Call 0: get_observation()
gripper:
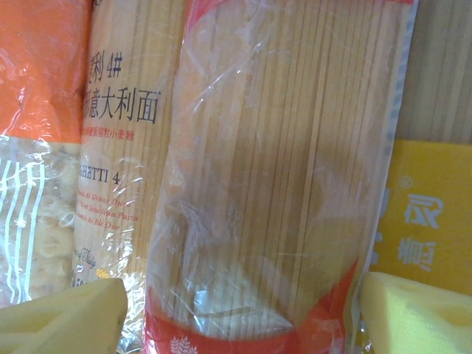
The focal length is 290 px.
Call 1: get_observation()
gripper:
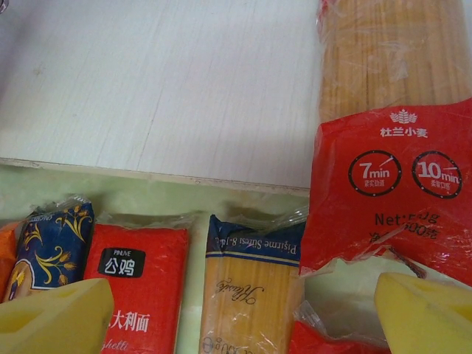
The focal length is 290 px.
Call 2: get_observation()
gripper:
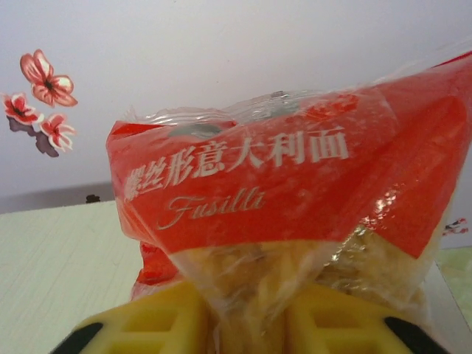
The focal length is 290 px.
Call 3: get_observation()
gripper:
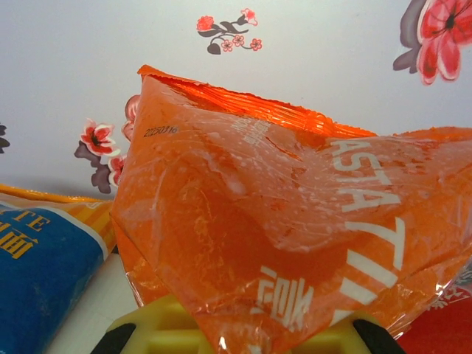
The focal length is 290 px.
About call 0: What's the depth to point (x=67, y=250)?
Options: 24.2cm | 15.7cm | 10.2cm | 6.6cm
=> 15.7cm
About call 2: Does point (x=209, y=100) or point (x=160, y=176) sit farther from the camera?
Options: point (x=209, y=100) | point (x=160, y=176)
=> point (x=209, y=100)
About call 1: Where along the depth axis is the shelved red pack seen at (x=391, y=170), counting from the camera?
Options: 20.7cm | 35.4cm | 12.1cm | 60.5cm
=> 12.1cm
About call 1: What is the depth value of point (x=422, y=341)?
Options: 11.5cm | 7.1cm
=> 7.1cm
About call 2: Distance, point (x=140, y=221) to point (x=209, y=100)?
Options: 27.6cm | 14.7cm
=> 27.6cm
